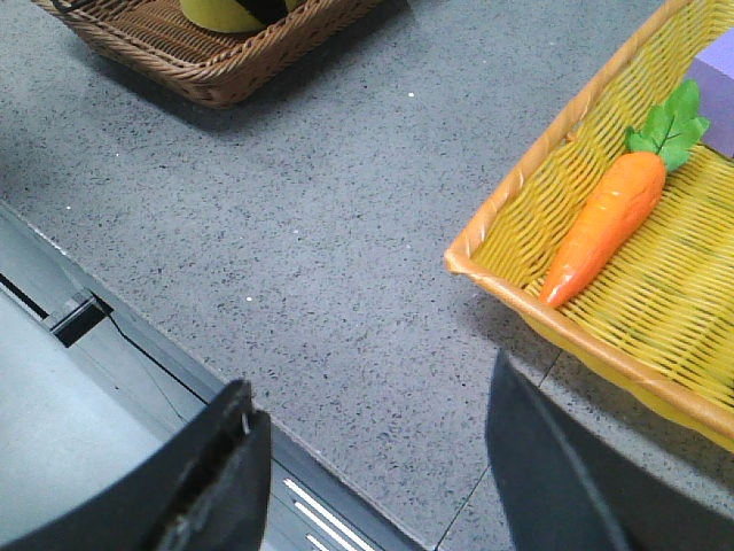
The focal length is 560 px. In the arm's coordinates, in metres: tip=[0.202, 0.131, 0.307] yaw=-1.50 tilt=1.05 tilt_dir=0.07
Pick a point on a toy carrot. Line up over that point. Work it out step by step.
Toy carrot: at (627, 192)
Going straight down, the gripper lands: below the image
Gap right in the image ≈ 0.163 m
Gap up in the image ≈ 0.215 m
Image right, in the arm's axes = (cos(yaw), sin(yaw)) = (cos(-1.50), sin(-1.50)) = (0.071, -0.997)
Image up, in the arm's axes = (-sin(yaw), cos(yaw)) = (0.997, 0.071)
Move = gap right × image right + gap up × image up = 0.163 × (0.071, -0.997) + 0.215 × (0.997, 0.071) = (0.226, -0.147) m
Goal = tip + move = (0.202, 0.131) + (0.226, -0.147) = (0.428, -0.016) m
Length of the move = √(0.226² + (-0.147)²) = 0.270 m
Lined up to begin with (within 0.02 m)? 0.270 ≥ 0.02, so no
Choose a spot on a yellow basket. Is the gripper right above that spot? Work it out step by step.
Yellow basket: at (650, 326)
Going straight down, the gripper lands: below the image
Gap right in the image ≈ 0.166 m
Gap up in the image ≈ 0.140 m
Image right, in the arm's axes = (cos(yaw), sin(yaw)) = (cos(-1.50), sin(-1.50)) = (0.071, -0.997)
Image up, in the arm's axes = (-sin(yaw), cos(yaw)) = (0.997, 0.071)
Move = gap right × image right + gap up × image up = 0.166 × (0.071, -0.997) + 0.140 × (0.997, 0.071) = (0.151, -0.156) m
Goal = tip + move = (0.202, 0.131) + (0.151, -0.156) = (0.353, -0.025) m
Length of the move = √(0.151² + (-0.156)²) = 0.217 m
Lined up (within 0.02 m)? 0.217 ≥ 0.02, so no
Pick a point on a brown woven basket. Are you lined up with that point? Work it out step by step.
Brown woven basket: at (215, 69)
Going straight down, the gripper lands: below the image
Gap right in the image ≈ -0.111 m
Gap up in the image ≈ 0.318 m
Image right, in the arm's axes = (cos(yaw), sin(yaw)) = (cos(-1.50), sin(-1.50)) = (0.071, -0.997)
Image up, in the arm's axes = (-sin(yaw), cos(yaw)) = (0.997, 0.071)
Move = gap right × image right + gap up × image up = -0.111 × (0.071, -0.997) + 0.318 × (0.997, 0.071) = (0.309, 0.133) m
Goal = tip + move = (0.202, 0.131) + (0.309, 0.133) = (0.511, 0.264) m
Length of the move = √(0.309² + 0.133²) = 0.336 m
Lined up (within 0.02 m)? 0.336 ≥ 0.02, so no
